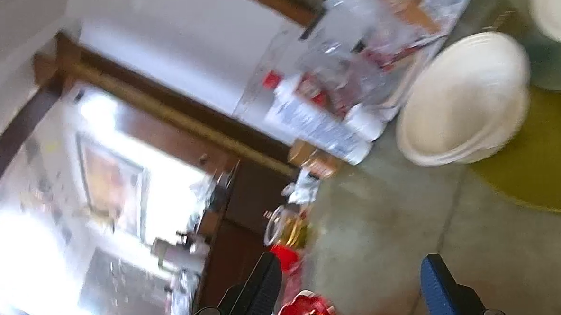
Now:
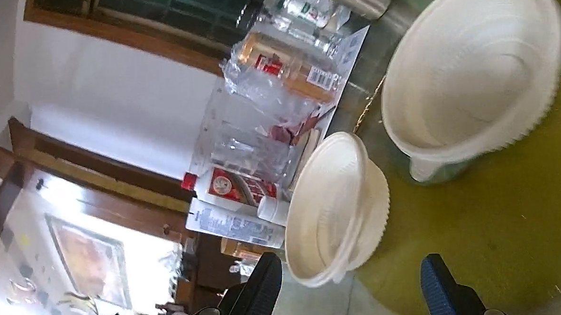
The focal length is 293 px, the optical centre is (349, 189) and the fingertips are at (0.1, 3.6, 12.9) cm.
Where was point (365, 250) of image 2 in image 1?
[492, 144]
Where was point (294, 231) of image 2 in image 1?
[416, 117]
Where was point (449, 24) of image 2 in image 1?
out of view
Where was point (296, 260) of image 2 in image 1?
[416, 141]
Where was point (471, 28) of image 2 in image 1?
out of view
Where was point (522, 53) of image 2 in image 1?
out of view
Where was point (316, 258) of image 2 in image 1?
[440, 141]
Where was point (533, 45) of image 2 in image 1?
out of view
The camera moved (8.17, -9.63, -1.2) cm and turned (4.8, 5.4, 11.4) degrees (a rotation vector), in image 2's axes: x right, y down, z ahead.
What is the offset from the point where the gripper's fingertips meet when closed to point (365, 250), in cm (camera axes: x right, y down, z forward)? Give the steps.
In image 1: (492, 144)
Lens distortion: too large to triangulate
Estimated depth ≈ 23.2 cm
Right of the camera ≈ 1.2 cm
Down from the camera ≈ 5.0 cm
Offset = (right, down, depth) - fingertips = (1.2, 5.0, 23.2) - (0.1, 3.6, 12.9) = (1.1, 1.4, 10.3) cm
Between the fingers? no
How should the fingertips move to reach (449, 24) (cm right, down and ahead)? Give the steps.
In image 1: out of view, so can't triangulate
Estimated depth ≈ 19.6 cm
Right of the camera ≈ 7.9 cm
Down from the camera ≈ -13.1 cm
Offset = (right, down, depth) - fingertips = (7.9, -13.1, 19.6) - (0.1, 3.6, 12.9) = (7.8, -16.7, 6.7) cm
Between the fingers? no
